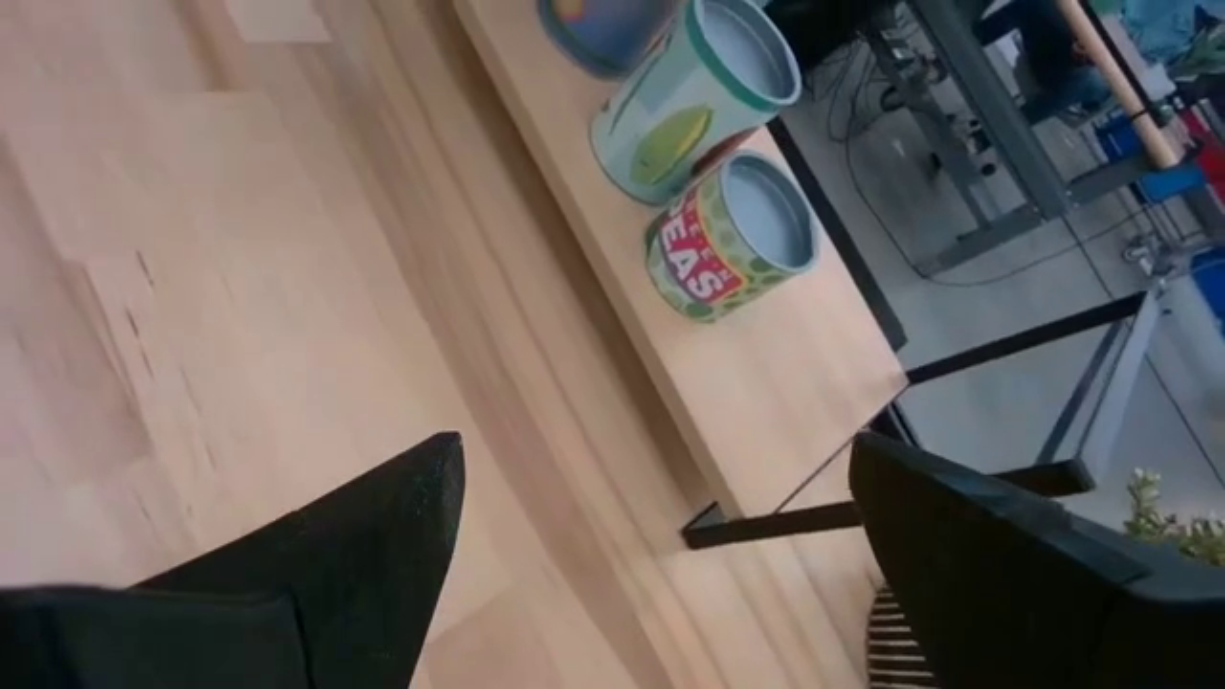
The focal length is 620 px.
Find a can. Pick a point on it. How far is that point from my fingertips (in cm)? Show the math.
Where the fingertips would meet: pixel (668, 453), depth ~ 10.9 cm
Can: pixel (712, 85), depth ~ 26.4 cm
Forward = object depth - fingertip depth = 26.4 - 10.9 = 15.5 cm
Right of the fingertips ~ 3.4 cm
Down from the fingertips ~ -13.1 cm
Straight-line distance = sqrt(forward**2 + right**2 + down**2) = sqrt(15.5**2 + 3.4**2 + (-13.1)**2) = 20.6 cm
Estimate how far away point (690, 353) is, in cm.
30.6
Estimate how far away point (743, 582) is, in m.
0.327
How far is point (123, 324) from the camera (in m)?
0.213
